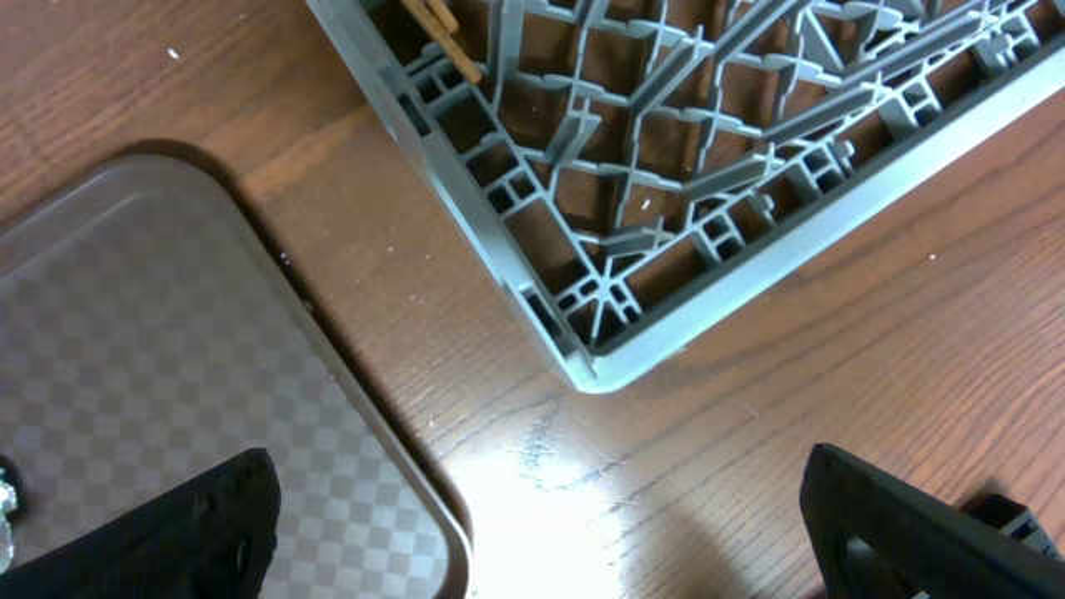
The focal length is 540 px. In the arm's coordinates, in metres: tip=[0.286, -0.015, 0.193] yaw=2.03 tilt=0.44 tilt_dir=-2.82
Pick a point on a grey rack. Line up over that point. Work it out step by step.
Grey rack: pixel (871, 72)
Going straight down, the gripper lands at: (504, 362)
Offset right in the image ≈ 0.199 m
Offset up in the image ≈ 0.161 m
Image right, in the arm's axes = (cos(yaw), sin(yaw)) = (cos(2.03), sin(2.03)) = (-0.443, 0.896)
Image up, in the arm's axes = (-sin(yaw), cos(yaw)) = (-0.896, -0.443)
Move = offset right · image right + offset up · image up = 0.199 · (-0.443, 0.896) + 0.161 · (-0.896, -0.443) = (-0.232, 0.107) m
New position = tip + move = (0.286, -0.015) + (-0.232, 0.107) = (0.054, 0.092) m
Length of the move = √((-0.232)² + 0.107²) = 0.255 m
Lined up already (within 0.02 m)? 0.255 ≥ 0.02, so no
